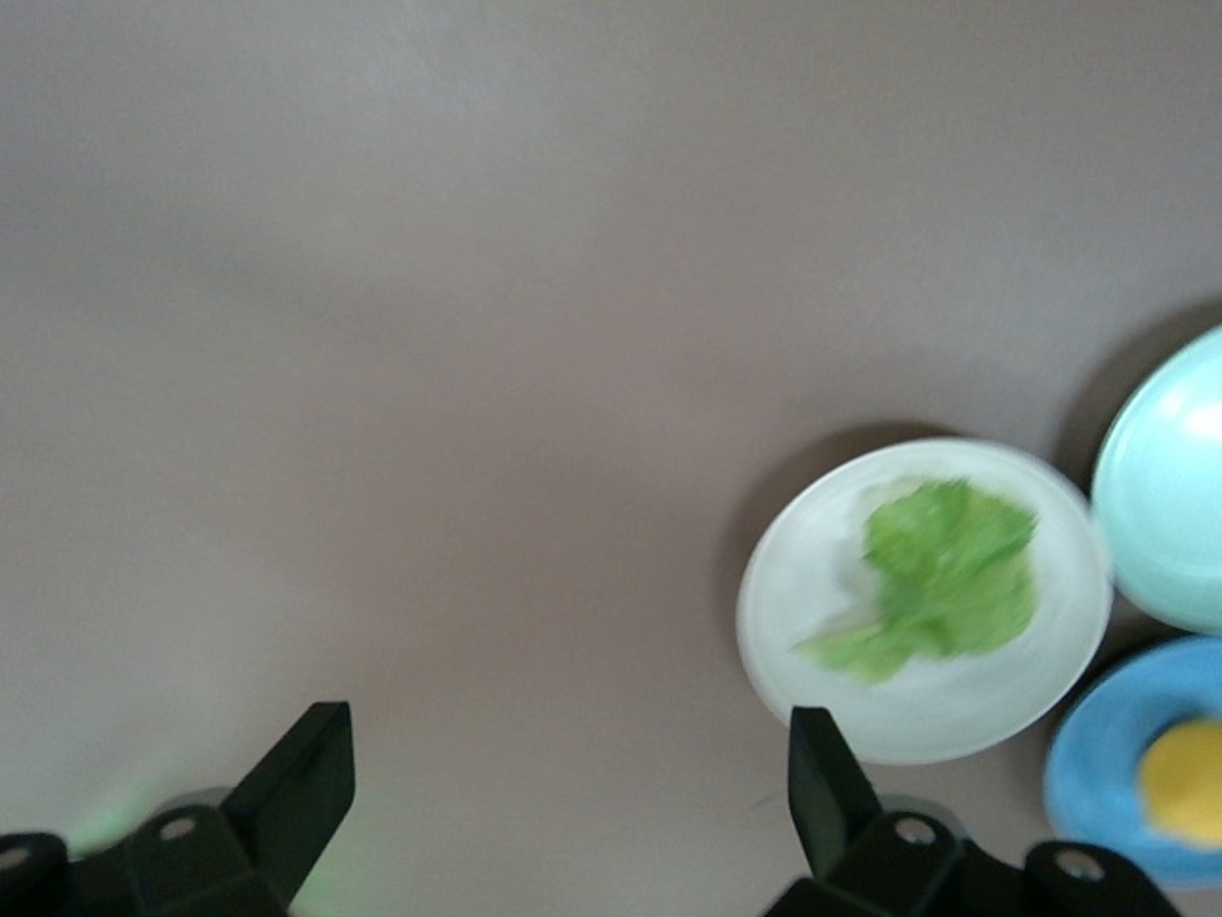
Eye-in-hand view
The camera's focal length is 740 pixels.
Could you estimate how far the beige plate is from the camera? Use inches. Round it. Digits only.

19

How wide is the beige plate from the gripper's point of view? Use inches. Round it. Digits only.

9

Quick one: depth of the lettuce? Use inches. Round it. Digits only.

18

